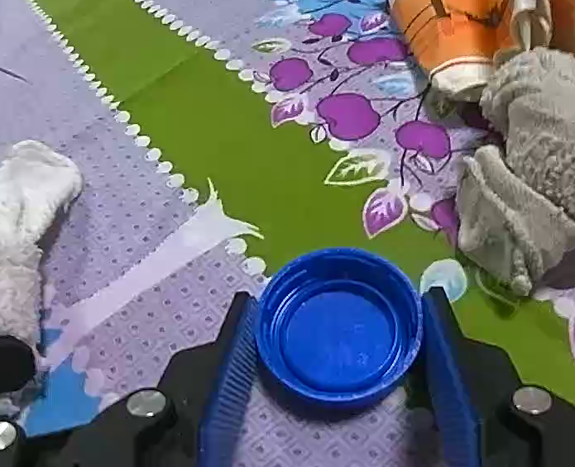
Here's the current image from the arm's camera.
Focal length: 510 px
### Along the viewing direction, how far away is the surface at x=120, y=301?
15.0 centimetres

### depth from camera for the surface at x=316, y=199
16.0 centimetres

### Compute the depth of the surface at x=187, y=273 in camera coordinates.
15.2 centimetres

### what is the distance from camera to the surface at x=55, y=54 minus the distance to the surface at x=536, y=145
12.0 centimetres

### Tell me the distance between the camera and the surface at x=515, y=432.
7.0 centimetres

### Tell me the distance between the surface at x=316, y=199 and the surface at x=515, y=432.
10.3 centimetres

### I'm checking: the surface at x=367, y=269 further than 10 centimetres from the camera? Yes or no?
Yes

